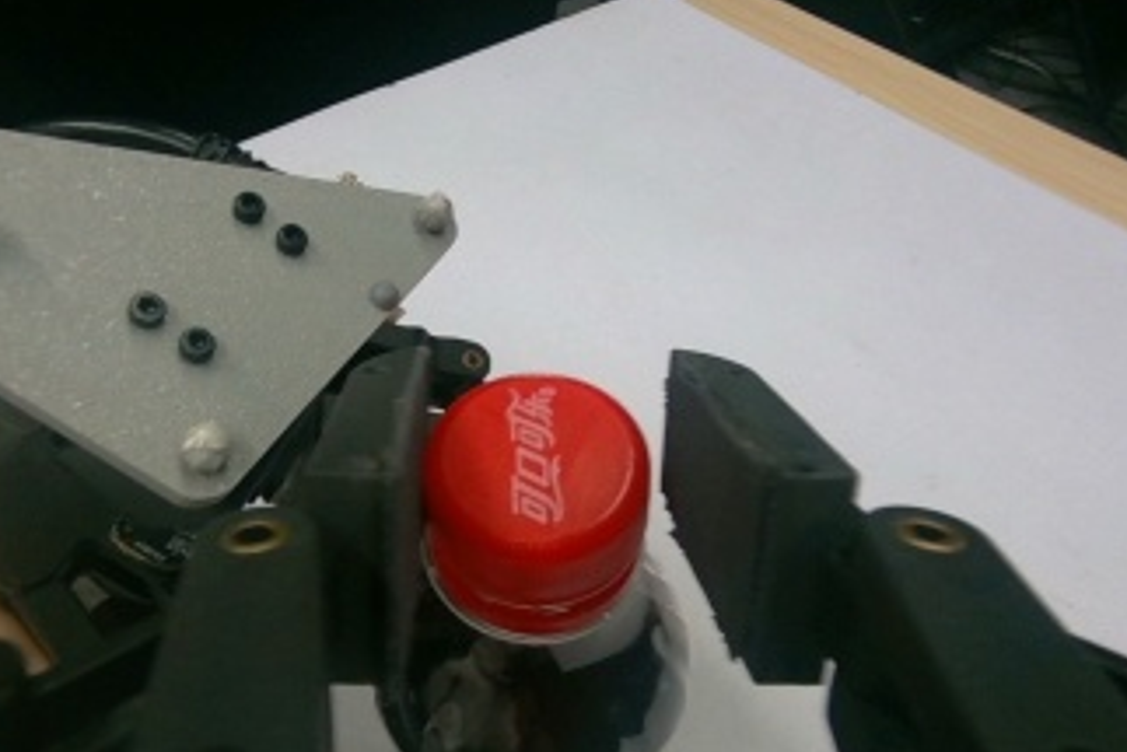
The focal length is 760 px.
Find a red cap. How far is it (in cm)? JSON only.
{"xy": [537, 449], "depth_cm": 10.1}
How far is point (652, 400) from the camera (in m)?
0.348
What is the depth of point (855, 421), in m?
0.336
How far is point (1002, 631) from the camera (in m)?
0.059
